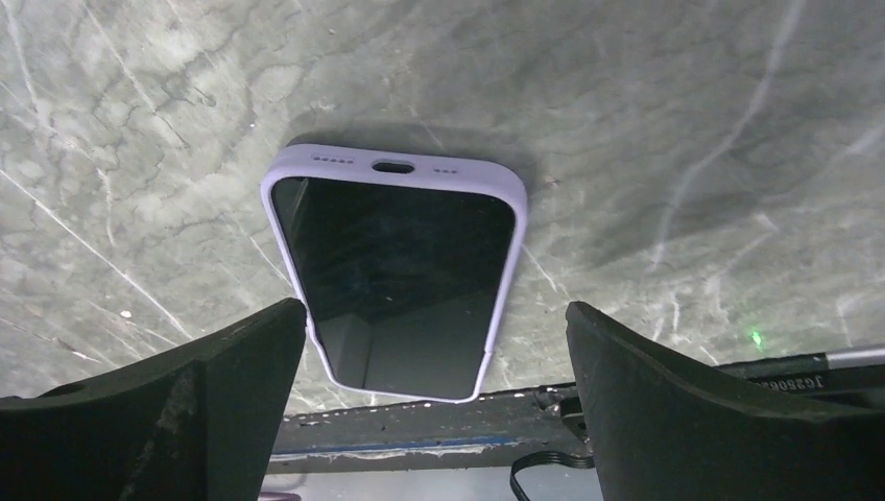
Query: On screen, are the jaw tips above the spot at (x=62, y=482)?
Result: Yes.
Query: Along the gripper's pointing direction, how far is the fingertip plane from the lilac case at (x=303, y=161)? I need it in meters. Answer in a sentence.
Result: In the gripper's forward direction, the gap from the tips to the lilac case at (x=303, y=161) measures 0.014 m.
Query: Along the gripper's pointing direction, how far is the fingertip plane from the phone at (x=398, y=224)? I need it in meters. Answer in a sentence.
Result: In the gripper's forward direction, the gap from the tips to the phone at (x=398, y=224) measures 0.010 m.
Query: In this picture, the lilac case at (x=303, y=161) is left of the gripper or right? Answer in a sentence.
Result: Compared with the jaws, the lilac case at (x=303, y=161) is off to the left.
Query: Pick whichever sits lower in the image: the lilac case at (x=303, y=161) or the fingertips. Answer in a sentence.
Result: In the image, the fingertips appear lower than the lilac case at (x=303, y=161).
